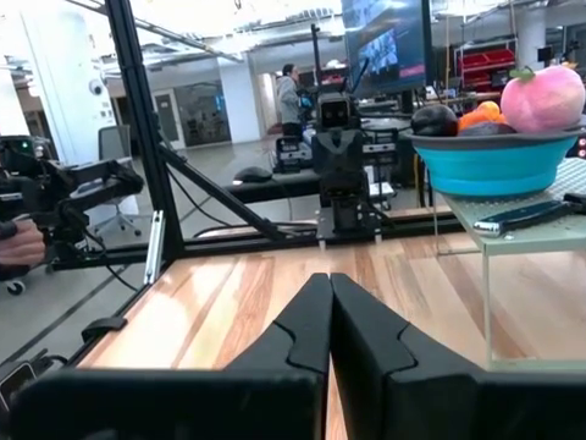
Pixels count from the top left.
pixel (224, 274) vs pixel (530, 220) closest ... pixel (530, 220)
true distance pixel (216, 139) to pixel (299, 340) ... 453.4 cm
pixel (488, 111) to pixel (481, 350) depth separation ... 7.9 cm
